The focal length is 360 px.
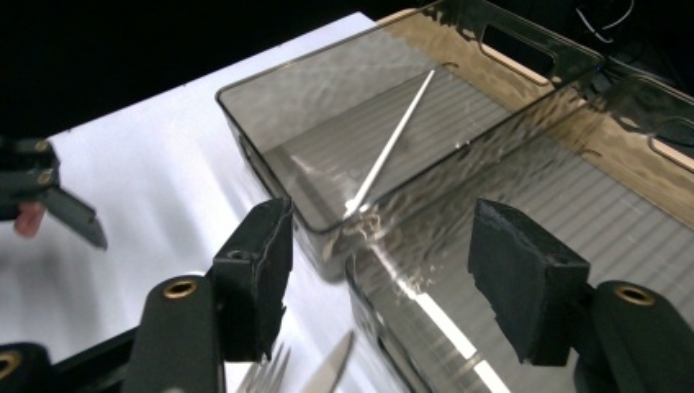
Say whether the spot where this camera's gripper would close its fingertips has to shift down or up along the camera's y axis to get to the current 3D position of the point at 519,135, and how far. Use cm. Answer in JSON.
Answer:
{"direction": "up", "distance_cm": 5.3}

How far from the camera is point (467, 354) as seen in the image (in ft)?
0.72

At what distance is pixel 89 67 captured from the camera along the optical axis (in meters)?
0.41

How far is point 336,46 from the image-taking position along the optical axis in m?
0.30

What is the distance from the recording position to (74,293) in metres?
0.26

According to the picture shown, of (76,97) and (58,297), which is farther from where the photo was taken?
(76,97)

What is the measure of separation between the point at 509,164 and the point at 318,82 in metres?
0.18

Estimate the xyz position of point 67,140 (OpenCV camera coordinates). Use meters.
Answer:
(-0.288, -0.060, 0.365)

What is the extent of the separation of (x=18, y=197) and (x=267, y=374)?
0.17 metres

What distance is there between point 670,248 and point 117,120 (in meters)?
0.51

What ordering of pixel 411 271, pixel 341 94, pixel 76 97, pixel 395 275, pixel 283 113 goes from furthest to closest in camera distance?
pixel 76 97
pixel 341 94
pixel 283 113
pixel 411 271
pixel 395 275

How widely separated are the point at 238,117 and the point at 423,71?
211 mm

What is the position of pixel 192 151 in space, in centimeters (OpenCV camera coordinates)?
(-14.9, -4.5, 34.3)

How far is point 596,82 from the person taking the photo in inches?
10.78

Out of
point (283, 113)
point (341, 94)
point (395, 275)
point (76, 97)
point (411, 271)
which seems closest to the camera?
point (395, 275)

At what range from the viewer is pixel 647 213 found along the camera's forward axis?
0.27 meters

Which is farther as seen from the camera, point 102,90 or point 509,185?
point 102,90

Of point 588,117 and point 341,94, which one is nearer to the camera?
point 588,117

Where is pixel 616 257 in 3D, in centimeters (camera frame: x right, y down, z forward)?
(19.1, 4.3, 24.9)

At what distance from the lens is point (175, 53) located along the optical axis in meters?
0.44

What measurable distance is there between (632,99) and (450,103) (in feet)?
0.48

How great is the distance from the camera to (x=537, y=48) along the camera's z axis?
12.07 inches

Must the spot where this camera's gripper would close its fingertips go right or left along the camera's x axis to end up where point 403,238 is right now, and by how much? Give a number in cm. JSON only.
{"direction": "right", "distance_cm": 2.5}

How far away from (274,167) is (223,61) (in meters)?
0.24

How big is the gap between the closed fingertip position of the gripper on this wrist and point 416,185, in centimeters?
10.7

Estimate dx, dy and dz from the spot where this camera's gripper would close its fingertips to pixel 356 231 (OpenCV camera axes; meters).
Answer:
(-0.003, 0.011, 0.093)

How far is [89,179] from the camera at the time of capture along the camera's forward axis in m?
0.33
